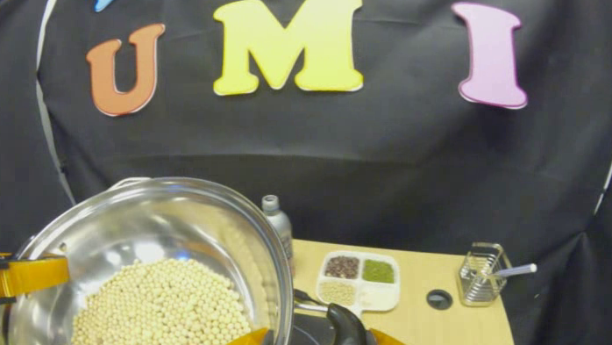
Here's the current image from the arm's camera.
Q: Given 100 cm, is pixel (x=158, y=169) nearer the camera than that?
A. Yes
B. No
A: A. Yes
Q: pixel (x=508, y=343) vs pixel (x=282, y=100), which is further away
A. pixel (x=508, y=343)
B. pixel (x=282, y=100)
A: B. pixel (x=282, y=100)
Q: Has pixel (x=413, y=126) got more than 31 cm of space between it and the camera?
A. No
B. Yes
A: B. Yes
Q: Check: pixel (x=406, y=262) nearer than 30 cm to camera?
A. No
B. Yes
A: A. No
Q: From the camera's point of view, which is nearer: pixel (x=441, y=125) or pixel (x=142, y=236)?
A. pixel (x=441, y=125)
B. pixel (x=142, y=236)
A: B. pixel (x=142, y=236)
